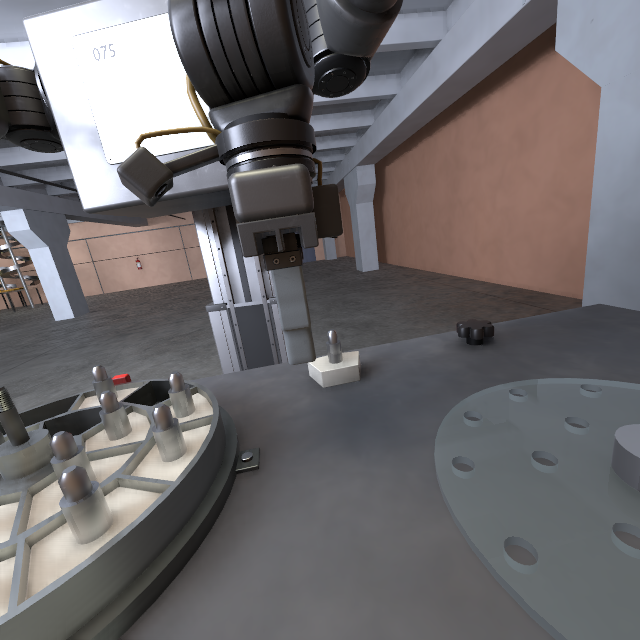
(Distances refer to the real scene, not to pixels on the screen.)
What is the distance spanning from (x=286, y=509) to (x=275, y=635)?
0.069 m

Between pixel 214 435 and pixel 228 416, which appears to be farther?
pixel 228 416

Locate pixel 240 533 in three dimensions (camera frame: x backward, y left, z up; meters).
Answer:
(-0.197, 0.051, -0.138)

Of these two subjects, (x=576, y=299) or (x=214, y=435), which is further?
(x=576, y=299)

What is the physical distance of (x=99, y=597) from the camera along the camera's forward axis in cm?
15.2

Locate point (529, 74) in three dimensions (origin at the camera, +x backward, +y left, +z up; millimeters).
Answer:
(-3366, -2315, 2712)

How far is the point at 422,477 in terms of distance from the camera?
0.720 feet

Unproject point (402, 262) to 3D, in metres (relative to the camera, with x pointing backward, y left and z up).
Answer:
(-7.697, -2.084, 1.453)

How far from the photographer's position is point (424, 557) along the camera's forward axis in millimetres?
167

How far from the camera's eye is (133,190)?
198 mm

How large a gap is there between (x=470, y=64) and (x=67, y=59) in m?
3.719

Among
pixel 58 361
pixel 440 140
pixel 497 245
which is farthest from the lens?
pixel 440 140

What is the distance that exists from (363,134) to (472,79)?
3188 millimetres

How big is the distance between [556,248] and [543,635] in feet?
13.966

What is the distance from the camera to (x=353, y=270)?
832.8cm

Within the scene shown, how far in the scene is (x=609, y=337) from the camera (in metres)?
0.391

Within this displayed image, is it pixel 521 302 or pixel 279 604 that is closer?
pixel 279 604

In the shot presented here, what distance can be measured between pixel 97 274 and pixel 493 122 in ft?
46.487

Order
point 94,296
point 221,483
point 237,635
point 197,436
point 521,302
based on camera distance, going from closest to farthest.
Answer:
1. point 237,635
2. point 221,483
3. point 197,436
4. point 521,302
5. point 94,296

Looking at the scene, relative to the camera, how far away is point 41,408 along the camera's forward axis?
1.106 feet

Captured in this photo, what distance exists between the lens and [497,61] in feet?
9.683

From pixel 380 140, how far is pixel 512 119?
2050 mm

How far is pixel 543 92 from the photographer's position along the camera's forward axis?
127.64 inches
